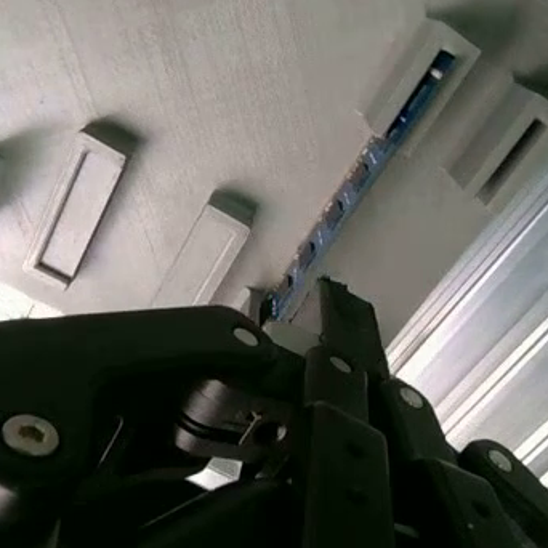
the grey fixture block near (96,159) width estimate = 0.017 m
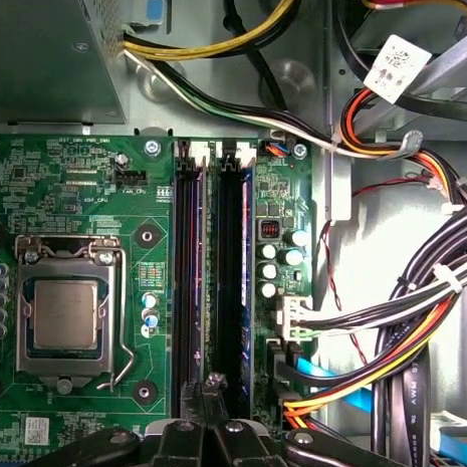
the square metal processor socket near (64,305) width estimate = 0.029 m
